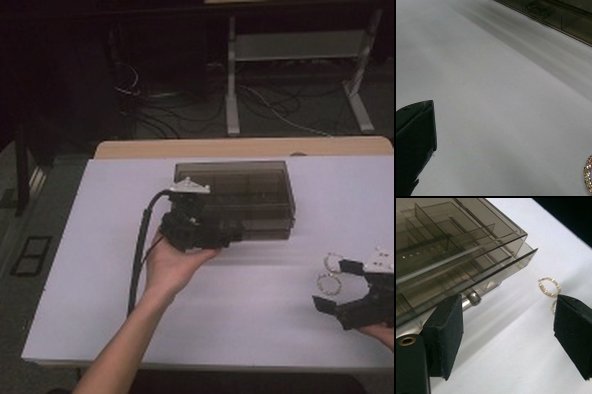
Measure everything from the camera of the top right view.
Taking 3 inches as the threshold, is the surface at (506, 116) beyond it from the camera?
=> Yep
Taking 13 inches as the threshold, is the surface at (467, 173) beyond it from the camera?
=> Nope
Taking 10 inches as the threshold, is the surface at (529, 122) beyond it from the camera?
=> Nope
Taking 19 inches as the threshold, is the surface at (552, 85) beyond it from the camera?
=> Nope
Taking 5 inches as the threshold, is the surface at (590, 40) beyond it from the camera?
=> Yep
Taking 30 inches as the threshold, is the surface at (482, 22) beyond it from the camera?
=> Nope
